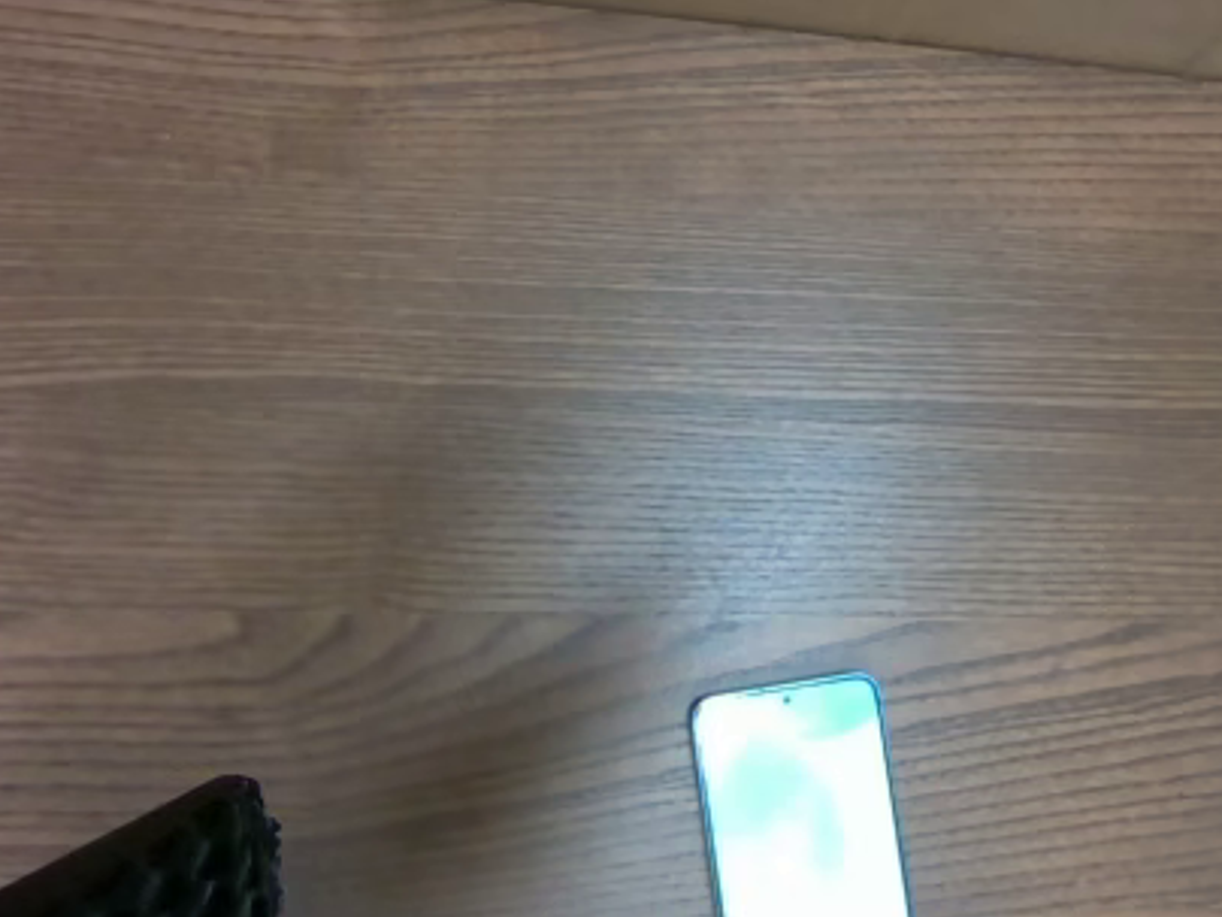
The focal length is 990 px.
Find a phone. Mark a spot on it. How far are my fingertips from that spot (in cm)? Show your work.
Where the fingertips would meet: pixel (739, 831), depth ~ 9.5 cm
Phone: pixel (790, 739), depth ~ 38.6 cm
Ahead = object depth - fingertip depth = 38.6 - 9.5 = 29.1 cm
Right of the fingertips ~ 1.7 cm
Down from the fingertips ~ 6.7 cm
Straight-line distance = sqrt(ahead**2 + right**2 + down**2) = sqrt(29.1**2 + 1.7**2 + 6.7**2) = 29.9 cm
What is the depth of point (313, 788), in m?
0.362
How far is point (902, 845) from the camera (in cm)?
39.4
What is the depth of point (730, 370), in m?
0.408
